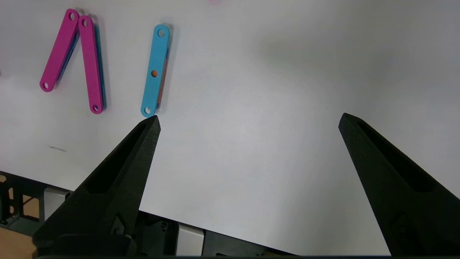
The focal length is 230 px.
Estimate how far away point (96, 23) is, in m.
0.311
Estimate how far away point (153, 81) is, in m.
0.304
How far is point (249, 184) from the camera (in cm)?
32.8
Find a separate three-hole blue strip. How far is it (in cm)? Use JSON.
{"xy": [160, 40], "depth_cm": 28.6}
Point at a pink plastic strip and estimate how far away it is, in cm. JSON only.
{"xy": [85, 21], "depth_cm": 30.5}
